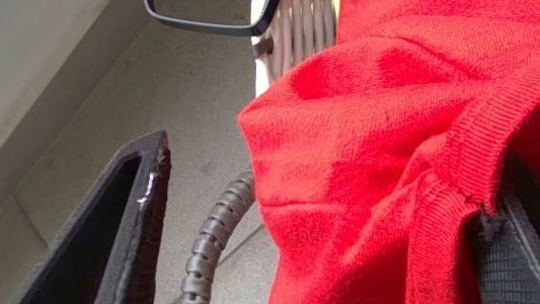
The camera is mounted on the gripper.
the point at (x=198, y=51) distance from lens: 27 in.
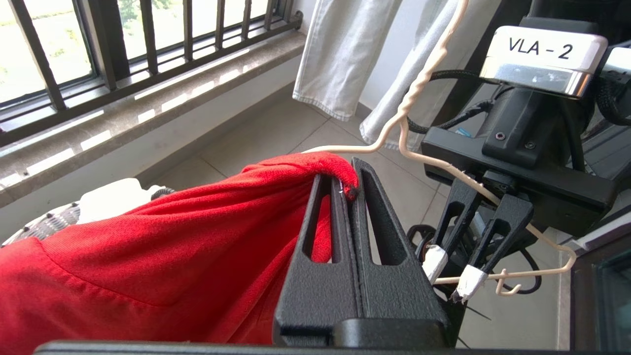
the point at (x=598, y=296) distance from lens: 50 in.
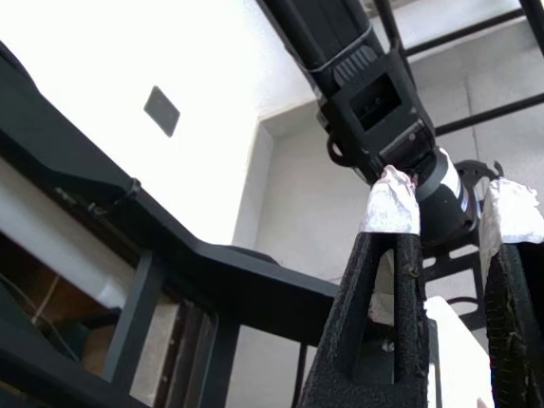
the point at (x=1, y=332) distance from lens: 7 in.
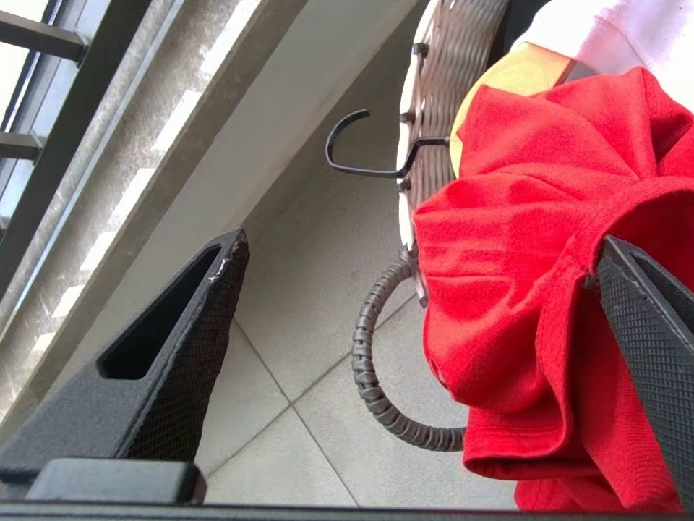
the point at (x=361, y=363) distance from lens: 10 in.
